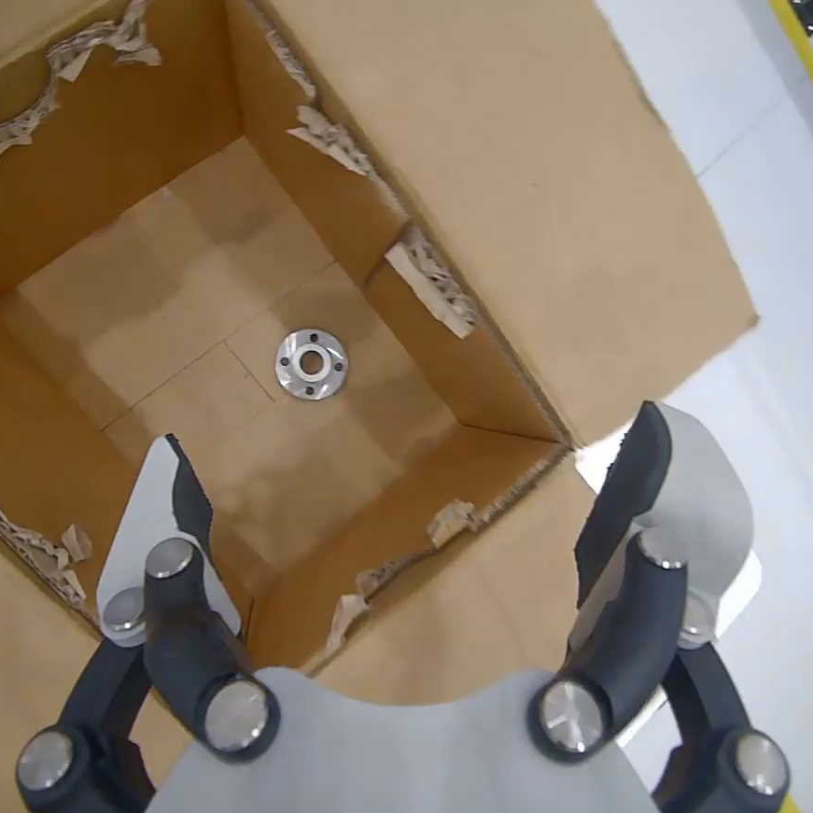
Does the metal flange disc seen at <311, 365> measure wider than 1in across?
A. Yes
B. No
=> A
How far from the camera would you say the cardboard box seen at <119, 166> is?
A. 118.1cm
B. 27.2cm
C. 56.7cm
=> B
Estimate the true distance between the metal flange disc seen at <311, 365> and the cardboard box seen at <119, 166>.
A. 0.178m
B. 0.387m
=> A
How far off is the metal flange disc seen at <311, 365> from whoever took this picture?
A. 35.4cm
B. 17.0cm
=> A
